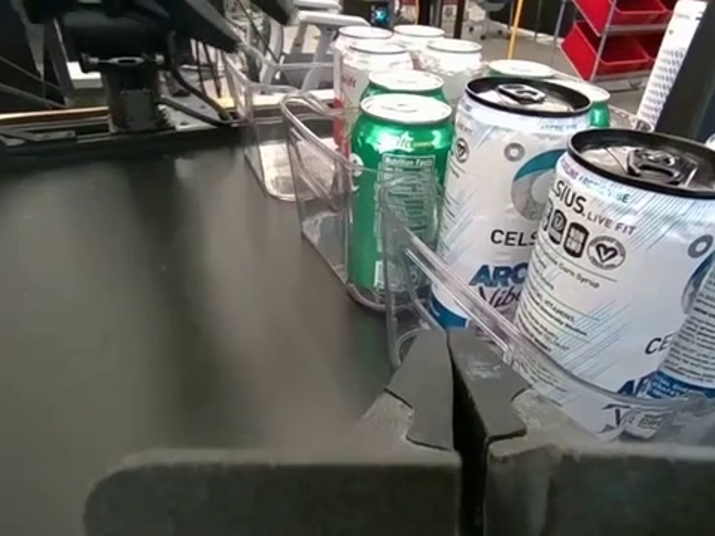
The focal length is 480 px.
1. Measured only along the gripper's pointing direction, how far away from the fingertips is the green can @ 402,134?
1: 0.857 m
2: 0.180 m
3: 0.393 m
2
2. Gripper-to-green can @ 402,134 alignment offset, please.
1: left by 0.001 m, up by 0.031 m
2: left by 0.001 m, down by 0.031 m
1
